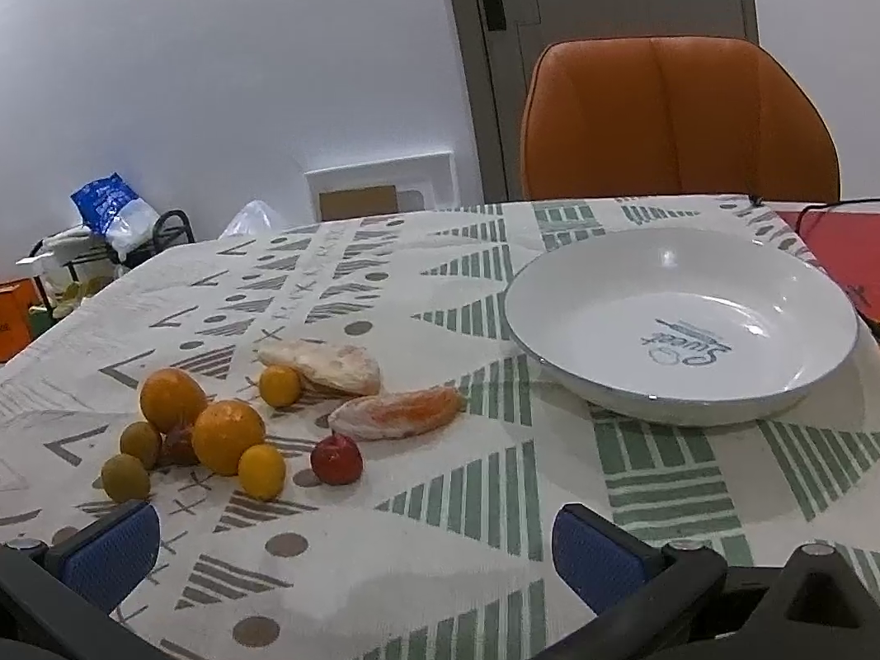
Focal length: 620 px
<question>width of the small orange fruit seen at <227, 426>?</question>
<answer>1.5 inches</answer>
